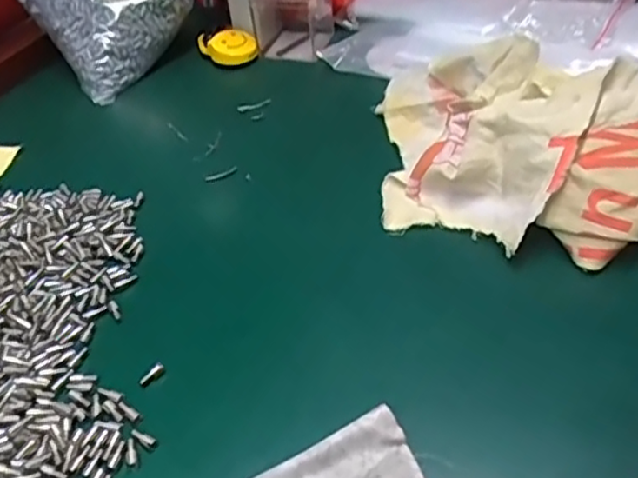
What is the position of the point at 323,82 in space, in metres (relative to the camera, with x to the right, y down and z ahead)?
(0.004, -0.132, 0.569)

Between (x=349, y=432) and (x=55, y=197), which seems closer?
(x=349, y=432)

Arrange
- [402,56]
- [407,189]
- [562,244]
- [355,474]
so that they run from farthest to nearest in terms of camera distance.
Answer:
[402,56] → [407,189] → [562,244] → [355,474]

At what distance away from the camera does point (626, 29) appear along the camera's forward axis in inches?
22.05

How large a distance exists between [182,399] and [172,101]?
0.872ft

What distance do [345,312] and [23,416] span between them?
7.89 inches

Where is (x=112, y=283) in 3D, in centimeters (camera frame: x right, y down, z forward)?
(-12.0, 2.6, 39.6)

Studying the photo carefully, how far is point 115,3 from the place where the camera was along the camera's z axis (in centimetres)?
58.1

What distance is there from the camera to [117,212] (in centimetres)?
44.8

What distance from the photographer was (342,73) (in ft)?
1.846

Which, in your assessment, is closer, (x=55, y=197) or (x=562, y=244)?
(x=562, y=244)

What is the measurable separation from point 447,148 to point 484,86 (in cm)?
5.5

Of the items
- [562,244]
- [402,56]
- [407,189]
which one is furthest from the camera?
[402,56]

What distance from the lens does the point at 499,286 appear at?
1.254ft

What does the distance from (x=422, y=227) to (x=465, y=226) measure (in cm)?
2.6

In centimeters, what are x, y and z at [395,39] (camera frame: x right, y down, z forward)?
(6.8, -17.6, 59.9)

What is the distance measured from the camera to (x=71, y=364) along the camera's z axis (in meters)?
0.353

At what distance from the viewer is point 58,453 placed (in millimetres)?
311

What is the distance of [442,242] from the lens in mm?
404

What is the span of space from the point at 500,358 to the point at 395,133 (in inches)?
6.98

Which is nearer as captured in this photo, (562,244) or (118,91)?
(562,244)

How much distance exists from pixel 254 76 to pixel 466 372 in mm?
330

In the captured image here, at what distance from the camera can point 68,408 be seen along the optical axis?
327 mm
